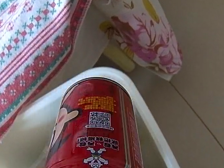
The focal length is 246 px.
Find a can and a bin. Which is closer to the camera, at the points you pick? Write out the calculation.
Can: pixel (92, 159), depth ~ 9.0 cm
Bin: pixel (171, 159), depth ~ 21.8 cm
Depths: 9.0 < 21.8
Closer: can
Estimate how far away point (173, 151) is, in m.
0.466
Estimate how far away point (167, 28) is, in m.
0.391
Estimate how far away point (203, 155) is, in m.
0.444
